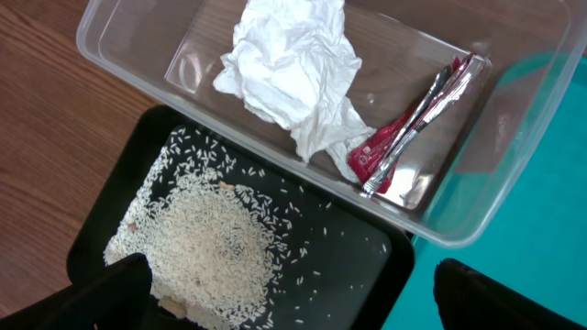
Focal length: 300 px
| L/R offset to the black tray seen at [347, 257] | right 5.0 cm |
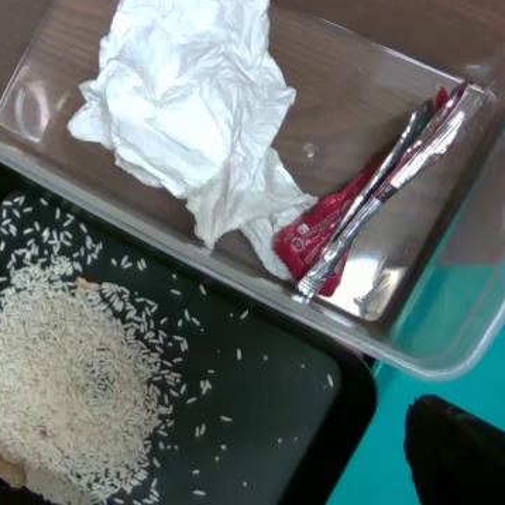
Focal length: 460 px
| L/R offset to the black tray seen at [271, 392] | right 5.0 cm |
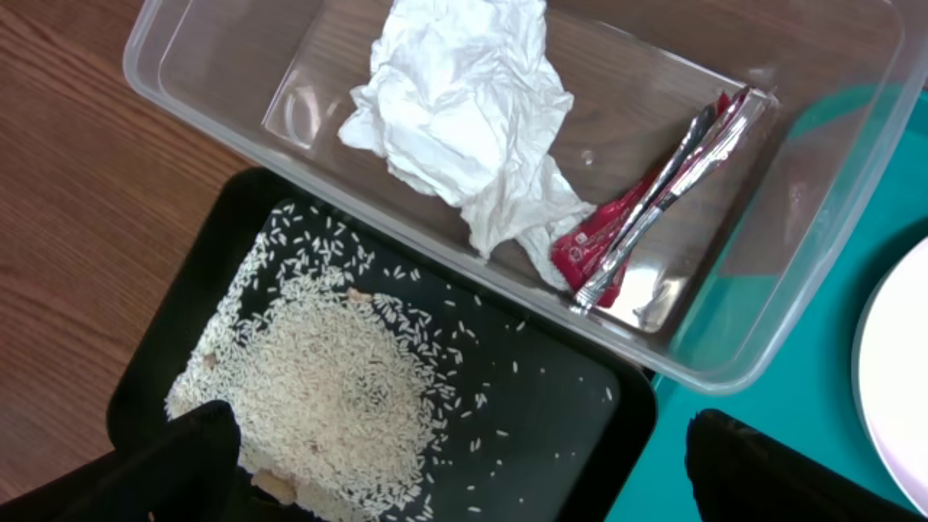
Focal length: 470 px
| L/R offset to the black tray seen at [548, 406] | right 5.0 cm |
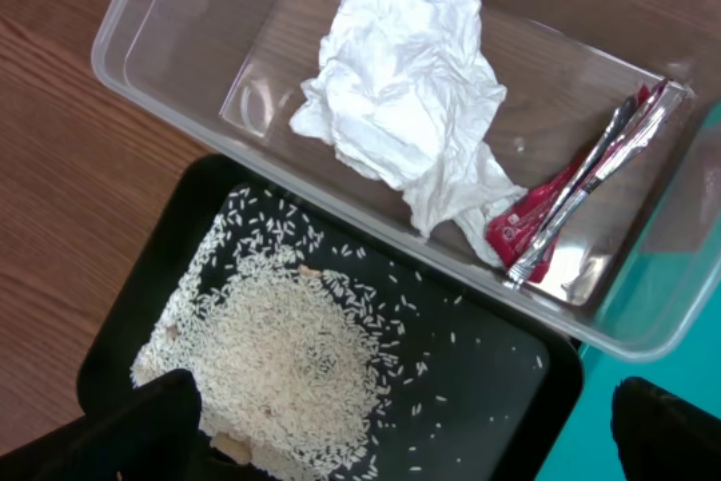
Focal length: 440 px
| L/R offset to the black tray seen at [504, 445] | right 6.1 cm |
